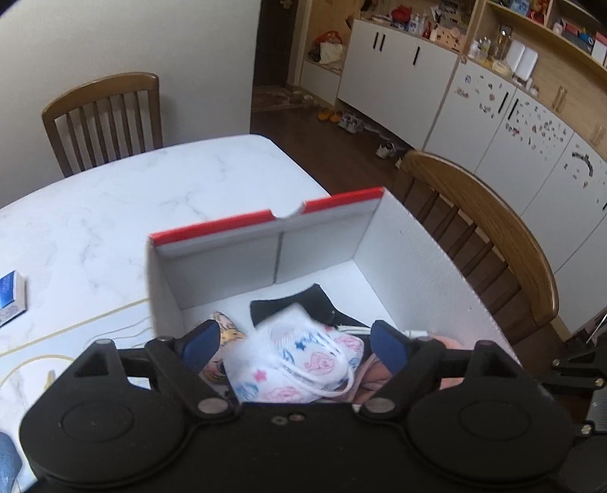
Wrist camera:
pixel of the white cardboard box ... (417, 242)
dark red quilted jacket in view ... N
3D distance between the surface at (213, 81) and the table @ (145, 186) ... 861 mm
